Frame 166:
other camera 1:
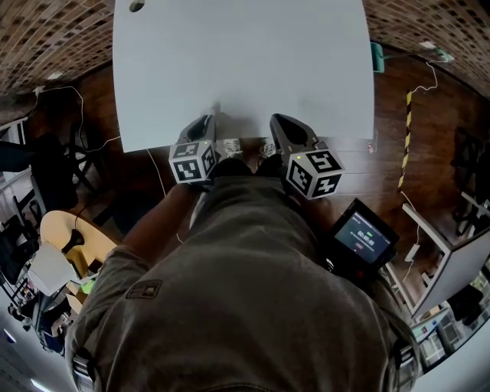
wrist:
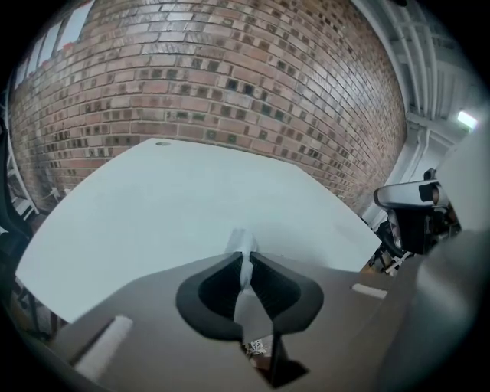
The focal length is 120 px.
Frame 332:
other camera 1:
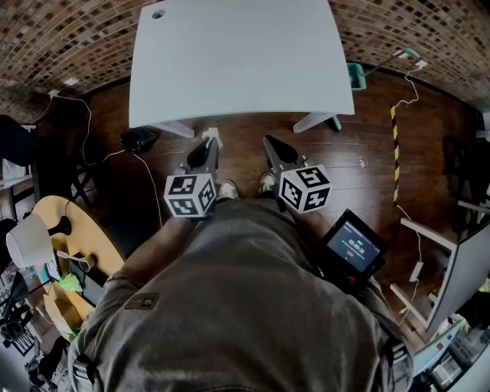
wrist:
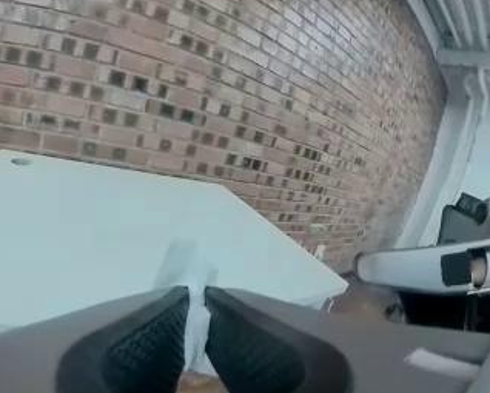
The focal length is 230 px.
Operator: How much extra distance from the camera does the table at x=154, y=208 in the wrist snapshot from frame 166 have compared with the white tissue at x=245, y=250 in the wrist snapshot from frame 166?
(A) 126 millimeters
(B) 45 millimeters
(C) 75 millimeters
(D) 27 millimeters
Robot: B
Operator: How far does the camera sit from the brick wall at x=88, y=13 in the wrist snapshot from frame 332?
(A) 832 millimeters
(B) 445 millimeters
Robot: B
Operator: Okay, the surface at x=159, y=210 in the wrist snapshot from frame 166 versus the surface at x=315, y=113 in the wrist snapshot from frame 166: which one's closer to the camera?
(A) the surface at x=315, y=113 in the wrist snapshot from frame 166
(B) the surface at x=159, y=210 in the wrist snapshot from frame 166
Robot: B
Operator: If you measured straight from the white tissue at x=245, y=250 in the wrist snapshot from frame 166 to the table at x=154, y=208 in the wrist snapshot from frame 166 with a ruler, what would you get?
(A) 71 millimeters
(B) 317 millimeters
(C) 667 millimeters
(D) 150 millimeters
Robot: D
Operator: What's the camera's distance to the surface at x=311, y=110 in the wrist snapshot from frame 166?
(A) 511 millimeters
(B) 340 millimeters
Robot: A
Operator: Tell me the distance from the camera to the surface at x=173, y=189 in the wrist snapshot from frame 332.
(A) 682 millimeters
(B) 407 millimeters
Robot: A
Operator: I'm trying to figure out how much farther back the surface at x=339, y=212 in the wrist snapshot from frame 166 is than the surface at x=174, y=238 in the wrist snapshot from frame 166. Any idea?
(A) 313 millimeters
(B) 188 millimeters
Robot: B
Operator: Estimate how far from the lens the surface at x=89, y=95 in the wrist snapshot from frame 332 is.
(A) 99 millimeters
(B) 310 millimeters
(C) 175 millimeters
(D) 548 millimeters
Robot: D
